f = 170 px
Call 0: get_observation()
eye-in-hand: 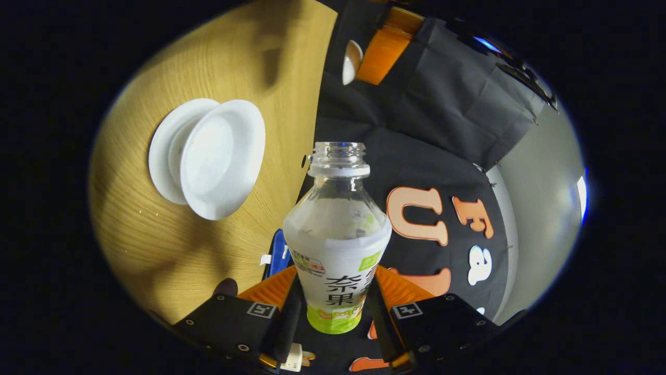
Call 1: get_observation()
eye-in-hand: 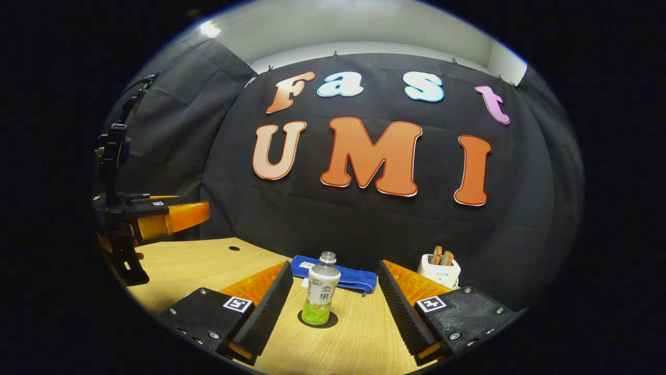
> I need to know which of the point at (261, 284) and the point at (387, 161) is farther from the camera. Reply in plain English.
That would be the point at (387, 161).
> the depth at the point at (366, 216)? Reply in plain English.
54.9 cm, roughly.
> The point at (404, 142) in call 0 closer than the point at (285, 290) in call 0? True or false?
False.
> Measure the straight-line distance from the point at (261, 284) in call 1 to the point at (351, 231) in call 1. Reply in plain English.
About 48.7 cm apart.
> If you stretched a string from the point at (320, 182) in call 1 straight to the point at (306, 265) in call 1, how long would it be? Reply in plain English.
Approximately 34.0 cm.
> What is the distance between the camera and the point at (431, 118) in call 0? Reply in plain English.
Roughly 70.8 cm.
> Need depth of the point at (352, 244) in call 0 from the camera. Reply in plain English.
Looks like 7.2 cm.
